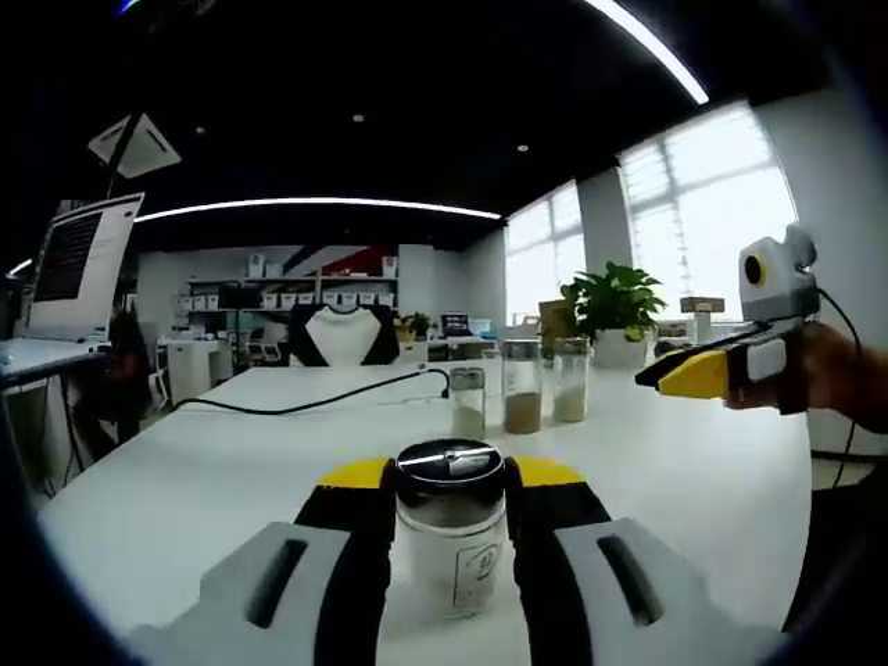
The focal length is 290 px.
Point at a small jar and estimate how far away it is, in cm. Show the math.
Pixel: (522, 364)
Edges: (502, 387), (541, 387)
Apparent size = 541 − 502 = 39 px
True size ≈ 5.3 cm
Distance = focal length × true size ÷ apparent size = 290 × 5.3 ÷ 39 = 39.4 cm
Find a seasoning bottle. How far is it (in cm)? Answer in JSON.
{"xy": [466, 380], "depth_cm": 34.7}
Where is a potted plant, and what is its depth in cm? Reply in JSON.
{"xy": [615, 304], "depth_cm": 86.9}
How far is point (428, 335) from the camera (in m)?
3.281
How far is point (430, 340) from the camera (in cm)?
325.7
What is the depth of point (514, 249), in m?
4.370
